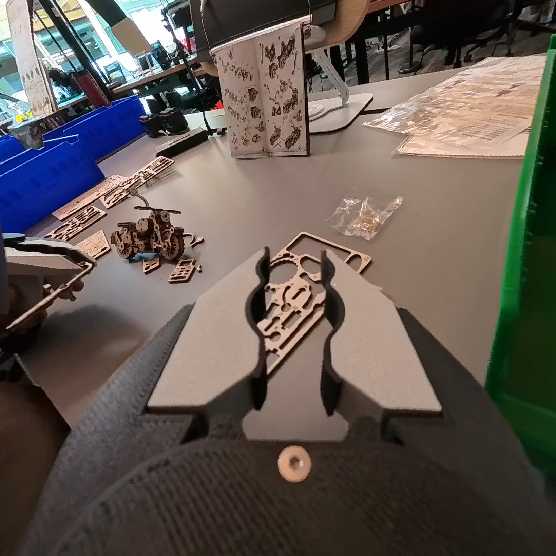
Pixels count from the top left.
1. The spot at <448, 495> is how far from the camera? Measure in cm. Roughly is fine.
4 centimeters
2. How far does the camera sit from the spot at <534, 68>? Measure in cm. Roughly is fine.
39 centimeters
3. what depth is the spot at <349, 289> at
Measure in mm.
101 millimeters
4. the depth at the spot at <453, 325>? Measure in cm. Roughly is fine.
18 centimeters
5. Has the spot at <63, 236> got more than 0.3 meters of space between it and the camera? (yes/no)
yes
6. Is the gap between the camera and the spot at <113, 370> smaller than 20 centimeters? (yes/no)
no
